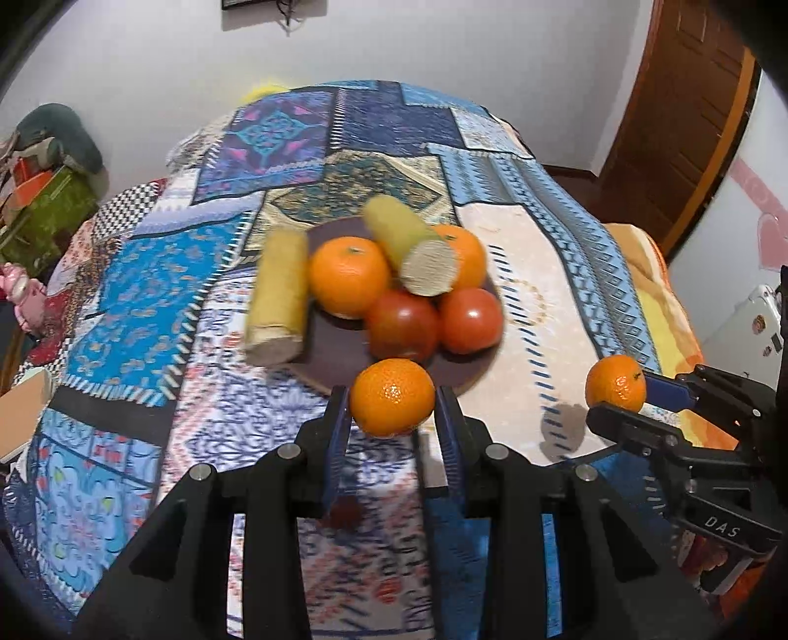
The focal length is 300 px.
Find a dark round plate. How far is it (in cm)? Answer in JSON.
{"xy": [463, 377], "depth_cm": 19.7}
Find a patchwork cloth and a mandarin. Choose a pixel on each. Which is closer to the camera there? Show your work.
Patchwork cloth: at (148, 296), depth ≈ 22.9 cm
Mandarin: at (393, 397), depth ≈ 10.8 cm
Compare the depths: 10.8 < 22.9
Closer to the camera: mandarin
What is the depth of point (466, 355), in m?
0.212
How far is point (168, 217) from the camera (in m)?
0.326
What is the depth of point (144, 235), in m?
0.311
